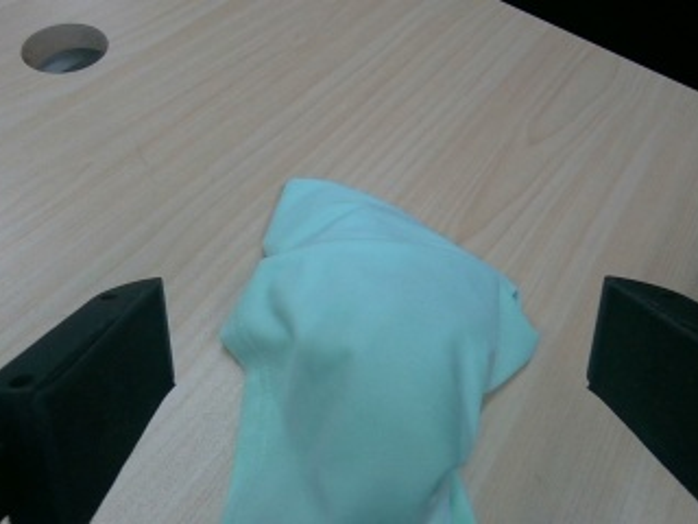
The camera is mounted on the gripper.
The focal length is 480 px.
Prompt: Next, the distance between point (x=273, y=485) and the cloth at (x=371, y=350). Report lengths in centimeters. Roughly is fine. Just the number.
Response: 5

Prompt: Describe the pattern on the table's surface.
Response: The table has a light wood-grain pattern of fine streaks.

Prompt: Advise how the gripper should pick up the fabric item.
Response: Lower the open jaws around the fabric and close them gently to pinch a bunched part of it.

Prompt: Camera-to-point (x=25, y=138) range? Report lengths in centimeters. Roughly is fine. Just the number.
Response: 25

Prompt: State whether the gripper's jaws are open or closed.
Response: The gripper's jaws are open, with one on each side of the view.

